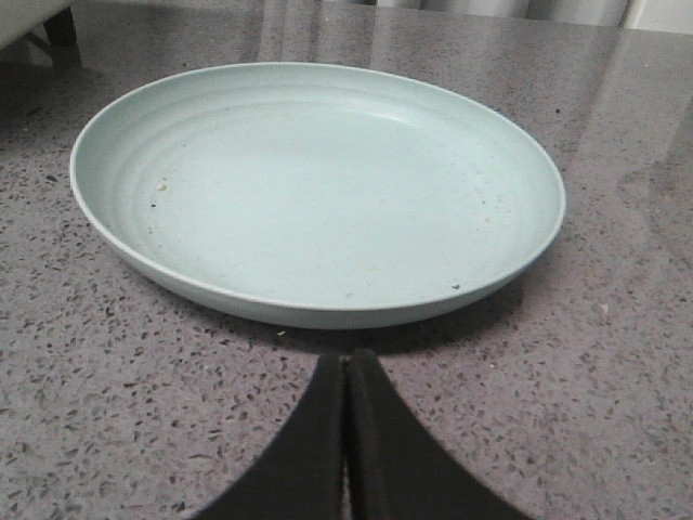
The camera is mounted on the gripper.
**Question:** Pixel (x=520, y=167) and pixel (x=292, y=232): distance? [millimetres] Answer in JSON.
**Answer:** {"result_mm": 114}

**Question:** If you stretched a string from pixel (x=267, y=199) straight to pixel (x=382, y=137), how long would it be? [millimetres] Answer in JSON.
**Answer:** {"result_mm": 88}

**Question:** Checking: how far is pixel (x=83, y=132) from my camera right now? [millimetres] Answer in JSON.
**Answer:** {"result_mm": 214}

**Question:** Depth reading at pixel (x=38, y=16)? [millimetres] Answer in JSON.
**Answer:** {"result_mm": 302}

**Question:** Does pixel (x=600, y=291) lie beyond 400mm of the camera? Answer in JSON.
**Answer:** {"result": false}

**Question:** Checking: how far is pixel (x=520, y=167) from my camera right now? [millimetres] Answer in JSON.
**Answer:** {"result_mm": 254}

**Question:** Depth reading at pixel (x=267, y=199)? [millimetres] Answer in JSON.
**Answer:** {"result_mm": 239}

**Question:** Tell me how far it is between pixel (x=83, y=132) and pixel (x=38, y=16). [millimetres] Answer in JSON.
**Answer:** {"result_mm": 141}

